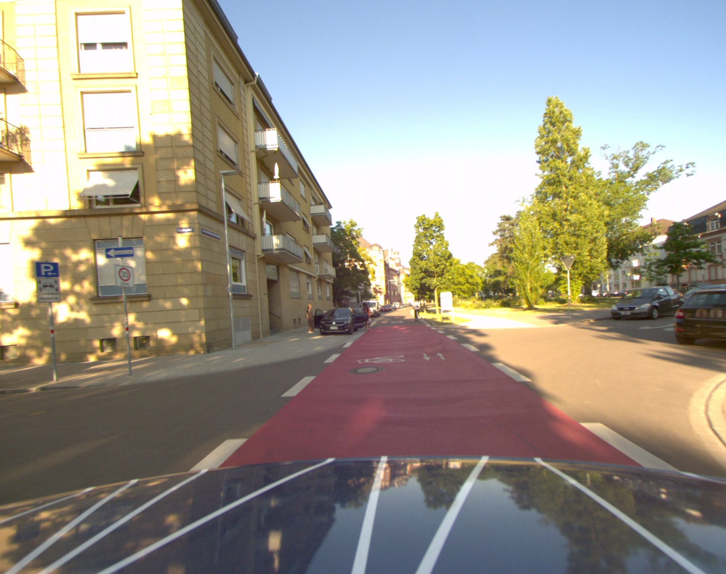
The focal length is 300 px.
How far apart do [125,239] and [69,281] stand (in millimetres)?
2490

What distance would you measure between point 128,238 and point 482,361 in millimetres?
12869

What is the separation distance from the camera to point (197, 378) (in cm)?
848

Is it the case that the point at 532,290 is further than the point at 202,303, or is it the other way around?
the point at 532,290

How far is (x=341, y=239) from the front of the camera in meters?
38.4

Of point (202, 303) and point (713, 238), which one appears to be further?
point (713, 238)

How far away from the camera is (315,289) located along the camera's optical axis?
28849 millimetres

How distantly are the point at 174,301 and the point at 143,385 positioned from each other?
13.5 feet

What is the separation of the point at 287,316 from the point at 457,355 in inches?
581

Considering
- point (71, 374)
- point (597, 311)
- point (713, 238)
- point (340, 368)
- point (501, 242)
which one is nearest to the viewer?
point (340, 368)

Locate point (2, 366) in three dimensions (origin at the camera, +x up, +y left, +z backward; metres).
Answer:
(-2.89, 12.80, -11.53)

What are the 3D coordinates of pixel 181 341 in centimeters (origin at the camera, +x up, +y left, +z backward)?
(-201, 663, -1145)

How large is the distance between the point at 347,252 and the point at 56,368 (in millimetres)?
29916

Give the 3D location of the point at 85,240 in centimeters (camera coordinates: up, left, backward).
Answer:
(165, 998, -1180)

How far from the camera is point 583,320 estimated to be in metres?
14.6

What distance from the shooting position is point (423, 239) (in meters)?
27.7

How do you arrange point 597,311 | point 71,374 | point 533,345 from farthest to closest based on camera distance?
point 597,311, point 71,374, point 533,345

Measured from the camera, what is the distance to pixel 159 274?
1164cm

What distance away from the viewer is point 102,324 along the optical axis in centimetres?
1160

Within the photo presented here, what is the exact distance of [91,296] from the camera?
460 inches

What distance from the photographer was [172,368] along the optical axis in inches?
385

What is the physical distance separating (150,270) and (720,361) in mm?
16575

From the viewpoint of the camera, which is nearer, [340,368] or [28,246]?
[340,368]
